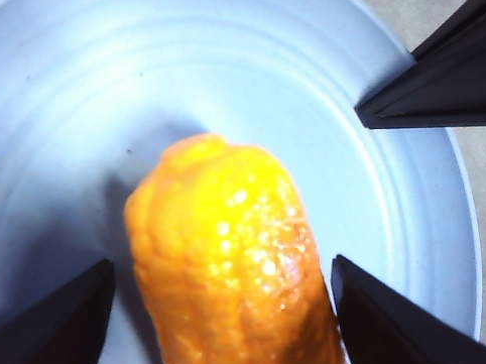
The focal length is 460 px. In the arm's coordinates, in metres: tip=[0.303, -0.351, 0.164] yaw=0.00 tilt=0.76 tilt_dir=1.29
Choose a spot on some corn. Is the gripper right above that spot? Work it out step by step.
Corn: at (232, 281)
Where the gripper would land: (227, 269)
Error right in the image: about -0.005 m
Error up in the image: about -0.006 m
Image right, in the arm's axes = (cos(yaw), sin(yaw)) = (cos(0.00), sin(0.00)) = (1.000, 0.000)
Image up, in the arm's axes = (-sin(yaw), cos(yaw)) = (0.000, 1.000)
Move = error right * image right + error up * image up = -0.005 * (1.000, 0.000) + (-0.006) * (0.000, 1.000) = (-0.005, -0.006) m
Target = tip + move = (0.303, -0.351) + (-0.005, -0.006) = (0.298, -0.357) m
Length of the move = sqrt((-0.005)^2 + (-0.006)^2) = 0.008 m
Lined up (within 0.02 m)? 0.008 < 0.02, so yes
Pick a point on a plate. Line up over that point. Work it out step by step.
Plate: at (46, 89)
Where the gripper would land: (227, 269)
Error right in the image: about -0.052 m
Error up in the image: about 0.051 m
Image right, in the arm's axes = (cos(yaw), sin(yaw)) = (cos(0.00), sin(0.00)) = (1.000, 0.000)
Image up, in the arm's axes = (-sin(yaw), cos(yaw)) = (0.000, 1.000)
Move = error right * image right + error up * image up = -0.052 * (1.000, 0.000) + 0.051 * (0.000, 1.000) = (-0.052, 0.051) m
Target = tip + move = (0.303, -0.351) + (-0.052, 0.051) = (0.251, -0.300) m
Length of the move = sqrt((-0.052)^2 + 0.051^2) = 0.073 m
Lined up already (within 0.02 m)? 0.073 >= 0.02, so no
